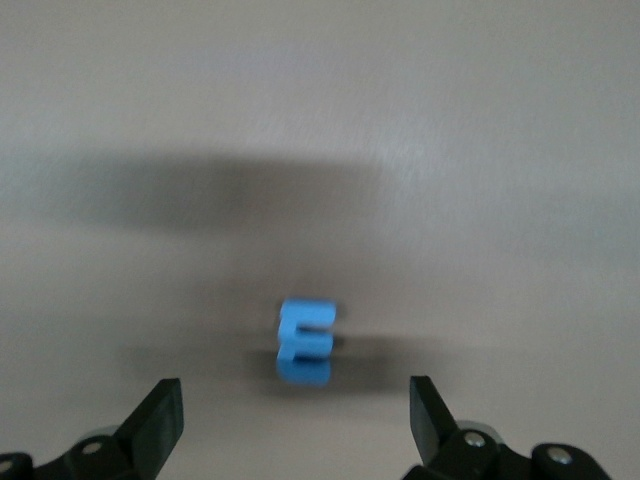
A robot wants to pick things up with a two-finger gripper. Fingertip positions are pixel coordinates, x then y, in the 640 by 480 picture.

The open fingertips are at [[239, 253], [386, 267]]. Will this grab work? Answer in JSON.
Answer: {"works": false, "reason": "misses"}

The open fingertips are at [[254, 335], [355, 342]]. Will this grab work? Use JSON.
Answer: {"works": true}

